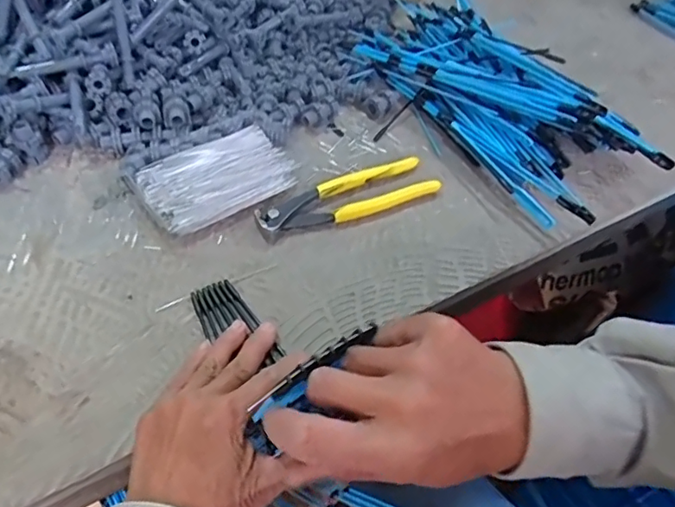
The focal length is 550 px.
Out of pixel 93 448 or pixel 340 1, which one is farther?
pixel 340 1

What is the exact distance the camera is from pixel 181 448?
306 mm

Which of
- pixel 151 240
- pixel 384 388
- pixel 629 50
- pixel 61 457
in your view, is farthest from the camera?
pixel 629 50

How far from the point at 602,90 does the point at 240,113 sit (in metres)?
0.429

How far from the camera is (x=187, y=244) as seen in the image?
1.492 feet

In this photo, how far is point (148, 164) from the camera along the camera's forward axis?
19.42 inches

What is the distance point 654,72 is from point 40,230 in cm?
66.5

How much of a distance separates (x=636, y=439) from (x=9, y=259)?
448mm

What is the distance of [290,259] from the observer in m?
0.446

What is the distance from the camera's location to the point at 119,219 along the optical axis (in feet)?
1.546

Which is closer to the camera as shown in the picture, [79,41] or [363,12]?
[79,41]

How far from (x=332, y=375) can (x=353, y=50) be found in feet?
1.470

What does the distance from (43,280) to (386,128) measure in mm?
342

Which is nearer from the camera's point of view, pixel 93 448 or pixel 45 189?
pixel 93 448

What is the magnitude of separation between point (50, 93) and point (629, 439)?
52.7 centimetres

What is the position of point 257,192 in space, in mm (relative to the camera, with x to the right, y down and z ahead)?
(-70, -53, 480)

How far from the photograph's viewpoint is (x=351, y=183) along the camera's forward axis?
49.6cm

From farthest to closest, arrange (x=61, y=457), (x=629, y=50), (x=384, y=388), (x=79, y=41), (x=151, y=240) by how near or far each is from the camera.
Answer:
(x=629, y=50), (x=79, y=41), (x=151, y=240), (x=61, y=457), (x=384, y=388)

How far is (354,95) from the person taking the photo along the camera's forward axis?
1.889 feet

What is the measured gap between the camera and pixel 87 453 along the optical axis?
344 millimetres

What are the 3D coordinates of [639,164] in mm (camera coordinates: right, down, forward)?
(286, -84, 521)

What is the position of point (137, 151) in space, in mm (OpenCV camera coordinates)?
(-180, -92, 497)

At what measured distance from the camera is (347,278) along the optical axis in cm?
43.9
